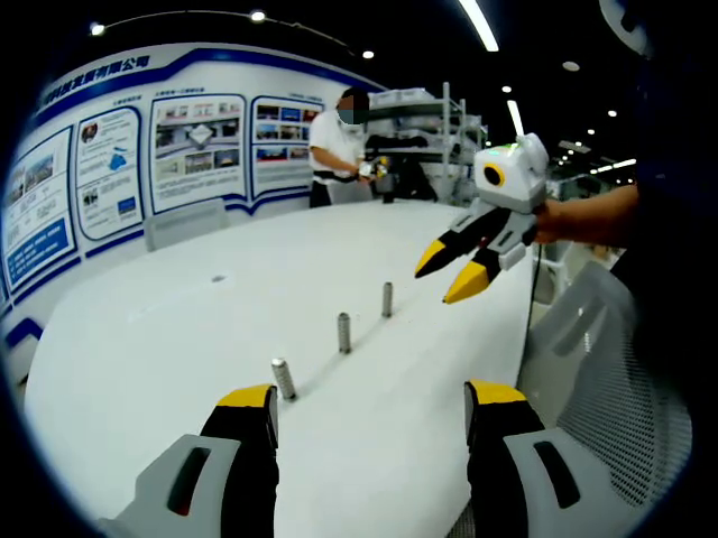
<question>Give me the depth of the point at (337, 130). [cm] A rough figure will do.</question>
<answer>142 centimeters.</answer>
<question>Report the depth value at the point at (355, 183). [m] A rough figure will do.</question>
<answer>1.69 meters.</answer>
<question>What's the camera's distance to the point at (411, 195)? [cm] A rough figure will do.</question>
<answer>233 centimeters.</answer>
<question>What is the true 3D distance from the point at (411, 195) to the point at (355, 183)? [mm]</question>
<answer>851 millimeters.</answer>
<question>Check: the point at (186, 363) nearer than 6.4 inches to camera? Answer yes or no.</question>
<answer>No.</answer>
